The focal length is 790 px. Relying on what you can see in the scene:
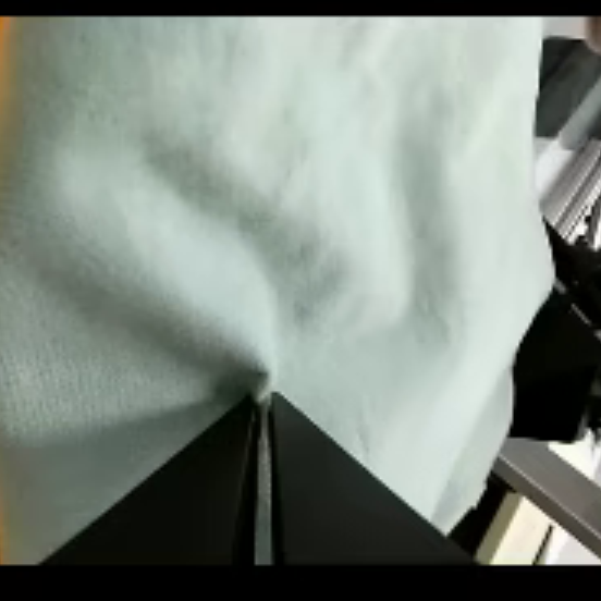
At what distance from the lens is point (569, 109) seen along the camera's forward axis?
59.0 cm

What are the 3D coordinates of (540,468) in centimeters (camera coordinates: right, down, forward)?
(14.2, 10.0, 47.2)

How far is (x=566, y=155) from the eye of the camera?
2.042 ft

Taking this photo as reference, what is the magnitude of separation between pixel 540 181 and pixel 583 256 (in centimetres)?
8.0

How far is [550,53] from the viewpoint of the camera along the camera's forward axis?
0.56 m

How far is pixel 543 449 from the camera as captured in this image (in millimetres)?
488

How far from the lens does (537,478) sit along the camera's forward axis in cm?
46.4

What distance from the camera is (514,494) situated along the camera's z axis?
0.73 meters

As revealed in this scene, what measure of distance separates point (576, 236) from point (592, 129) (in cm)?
9.6

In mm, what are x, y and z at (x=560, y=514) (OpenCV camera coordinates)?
(146, 121, 449)

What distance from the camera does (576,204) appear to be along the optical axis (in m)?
0.66

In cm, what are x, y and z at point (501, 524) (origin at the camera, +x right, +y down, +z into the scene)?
(18.1, 20.2, 71.8)

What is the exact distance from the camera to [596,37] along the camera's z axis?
61.8cm

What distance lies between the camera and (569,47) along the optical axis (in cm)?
58.9

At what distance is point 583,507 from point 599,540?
0.072 ft
